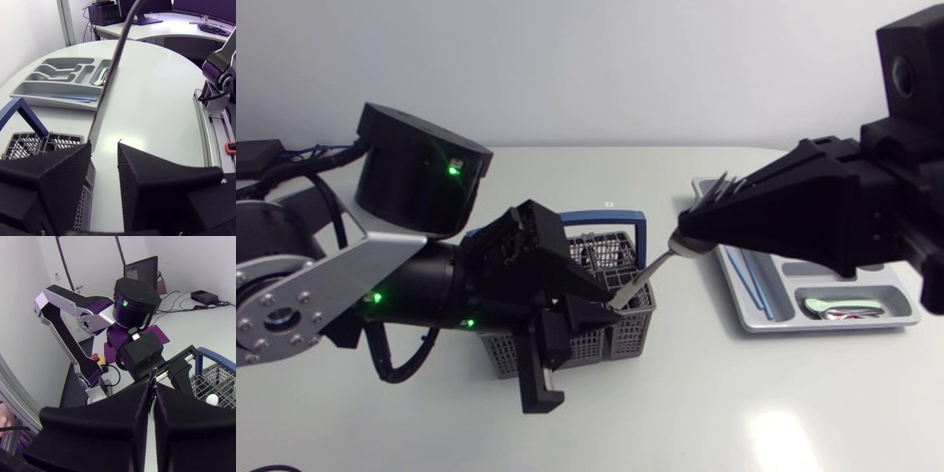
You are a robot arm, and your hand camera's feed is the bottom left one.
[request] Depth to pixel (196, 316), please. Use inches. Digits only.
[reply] 35.0
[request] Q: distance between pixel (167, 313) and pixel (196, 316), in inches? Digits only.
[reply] 9.3
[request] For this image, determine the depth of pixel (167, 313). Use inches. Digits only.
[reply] 42.3
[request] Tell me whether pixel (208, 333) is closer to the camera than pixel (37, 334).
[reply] yes
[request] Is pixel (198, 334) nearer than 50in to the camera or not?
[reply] yes
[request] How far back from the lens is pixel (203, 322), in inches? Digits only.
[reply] 31.5
